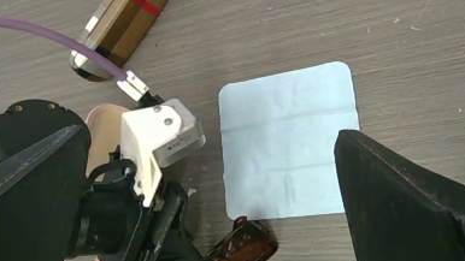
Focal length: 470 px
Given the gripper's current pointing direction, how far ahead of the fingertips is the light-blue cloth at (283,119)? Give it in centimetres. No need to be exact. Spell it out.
eighteen centimetres
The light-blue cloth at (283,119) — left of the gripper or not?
no
